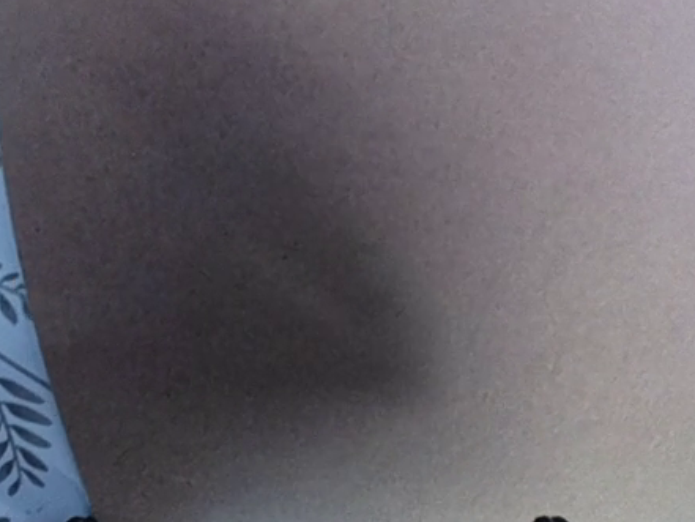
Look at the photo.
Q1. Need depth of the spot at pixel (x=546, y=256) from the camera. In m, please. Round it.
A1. The camera is separated from the spot at pixel (x=546, y=256) by 0.14 m.

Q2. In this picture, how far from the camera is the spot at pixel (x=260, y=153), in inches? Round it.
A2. The camera is separated from the spot at pixel (x=260, y=153) by 4 in.

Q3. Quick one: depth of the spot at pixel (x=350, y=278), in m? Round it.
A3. The distance from the camera to the spot at pixel (x=350, y=278) is 0.11 m.

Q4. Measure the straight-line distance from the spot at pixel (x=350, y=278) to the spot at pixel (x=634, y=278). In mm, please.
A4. The real-world distance between the spot at pixel (x=350, y=278) and the spot at pixel (x=634, y=278) is approximately 105 mm.

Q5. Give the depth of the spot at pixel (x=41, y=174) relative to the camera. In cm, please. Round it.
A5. The z-distance from the camera to the spot at pixel (x=41, y=174) is 8 cm.

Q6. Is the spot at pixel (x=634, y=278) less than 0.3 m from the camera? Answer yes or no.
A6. yes

